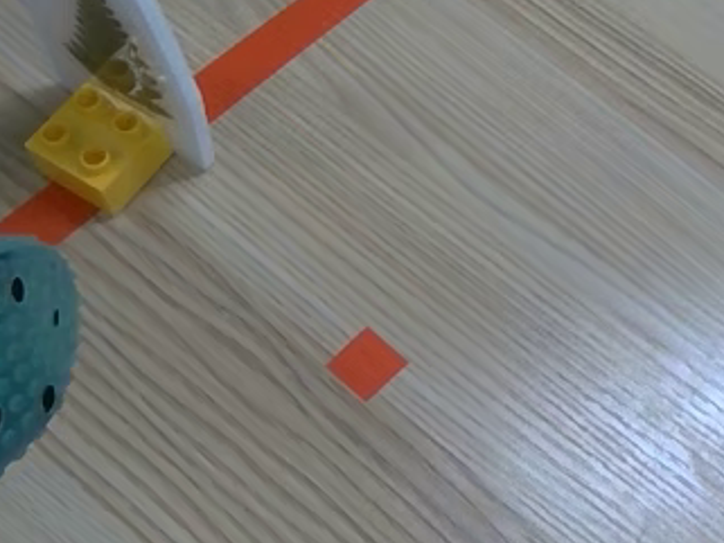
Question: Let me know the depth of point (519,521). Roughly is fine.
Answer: 0.29 metres

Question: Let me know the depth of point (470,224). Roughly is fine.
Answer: 0.34 metres

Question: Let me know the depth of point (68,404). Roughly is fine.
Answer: 0.30 metres

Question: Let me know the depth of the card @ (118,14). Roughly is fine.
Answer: 0.27 metres

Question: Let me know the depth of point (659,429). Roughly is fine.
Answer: 0.31 metres

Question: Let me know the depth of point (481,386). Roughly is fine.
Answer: 0.31 metres

